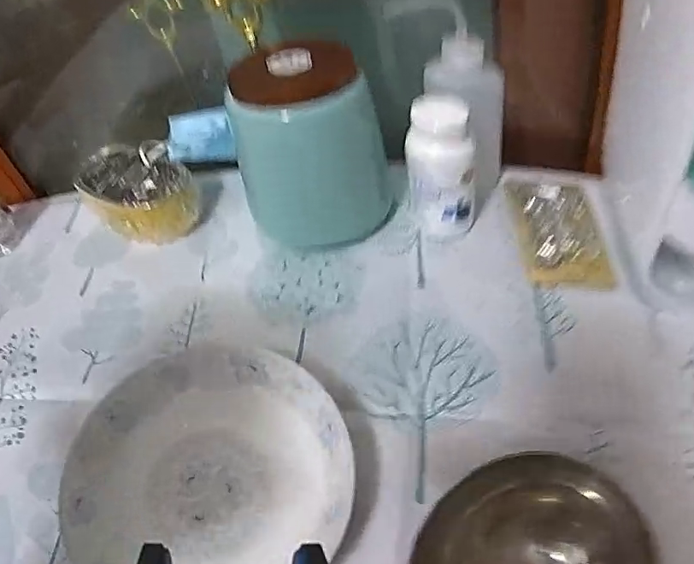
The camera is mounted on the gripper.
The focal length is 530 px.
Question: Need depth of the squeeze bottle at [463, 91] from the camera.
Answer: Estimated at 357 mm.

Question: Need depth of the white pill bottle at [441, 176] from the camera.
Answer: Estimated at 358 mm.

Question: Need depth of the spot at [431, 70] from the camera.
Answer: Estimated at 370 mm.

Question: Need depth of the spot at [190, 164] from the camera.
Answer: Estimated at 460 mm.

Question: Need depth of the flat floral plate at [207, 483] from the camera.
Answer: Estimated at 286 mm.

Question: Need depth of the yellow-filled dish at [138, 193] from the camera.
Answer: Estimated at 413 mm.

